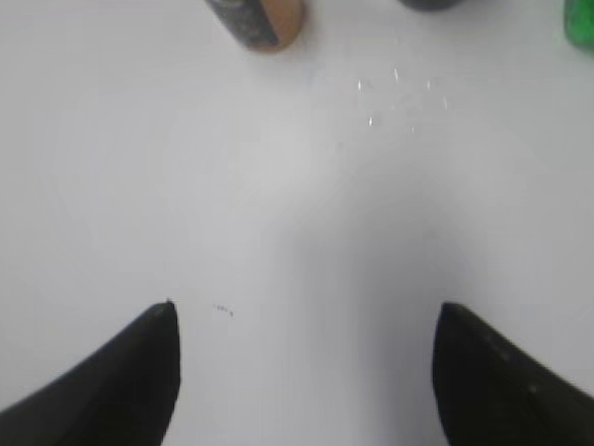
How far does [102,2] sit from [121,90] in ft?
0.20

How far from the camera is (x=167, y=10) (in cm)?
33.4

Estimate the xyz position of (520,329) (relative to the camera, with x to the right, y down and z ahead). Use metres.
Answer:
(0.142, 0.068, 0.321)

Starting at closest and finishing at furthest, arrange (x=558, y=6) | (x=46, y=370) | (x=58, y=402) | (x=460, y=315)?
(x=58, y=402)
(x=460, y=315)
(x=558, y=6)
(x=46, y=370)

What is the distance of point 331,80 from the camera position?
0.32 meters

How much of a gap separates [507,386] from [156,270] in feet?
0.98

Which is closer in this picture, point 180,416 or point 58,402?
point 58,402

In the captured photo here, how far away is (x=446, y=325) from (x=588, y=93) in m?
0.26

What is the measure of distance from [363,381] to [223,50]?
241 mm

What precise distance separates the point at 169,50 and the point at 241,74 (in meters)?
0.05

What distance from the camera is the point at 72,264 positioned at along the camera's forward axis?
1.175 ft

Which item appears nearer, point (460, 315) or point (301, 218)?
point (460, 315)

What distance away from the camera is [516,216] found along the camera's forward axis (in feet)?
1.03

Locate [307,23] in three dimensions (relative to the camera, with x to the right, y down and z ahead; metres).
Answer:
(0.007, -0.130, 0.323)

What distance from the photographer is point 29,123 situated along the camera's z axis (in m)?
0.35

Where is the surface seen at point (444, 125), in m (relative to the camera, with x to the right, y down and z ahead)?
(0.094, -0.062, 0.316)

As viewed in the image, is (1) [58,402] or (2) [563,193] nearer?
(1) [58,402]

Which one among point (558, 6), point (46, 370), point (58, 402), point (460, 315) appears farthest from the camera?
point (46, 370)

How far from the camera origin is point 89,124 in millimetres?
348

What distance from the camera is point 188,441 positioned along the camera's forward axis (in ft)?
1.18

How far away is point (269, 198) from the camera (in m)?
0.34

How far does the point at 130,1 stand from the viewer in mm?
337

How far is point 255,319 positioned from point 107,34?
221mm
